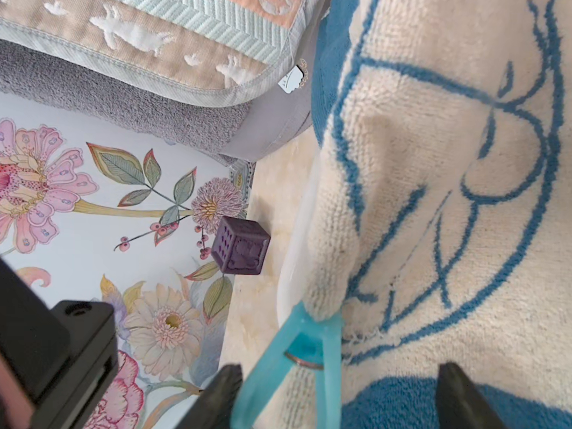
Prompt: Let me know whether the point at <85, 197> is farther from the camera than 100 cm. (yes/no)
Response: no

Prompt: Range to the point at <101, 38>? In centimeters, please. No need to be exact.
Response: 24 cm

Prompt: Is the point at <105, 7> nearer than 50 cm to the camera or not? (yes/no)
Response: yes

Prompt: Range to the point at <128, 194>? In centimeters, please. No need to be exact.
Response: 57 cm

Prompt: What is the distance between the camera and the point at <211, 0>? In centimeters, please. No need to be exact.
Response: 23 cm

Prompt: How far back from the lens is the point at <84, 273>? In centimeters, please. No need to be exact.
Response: 56 cm

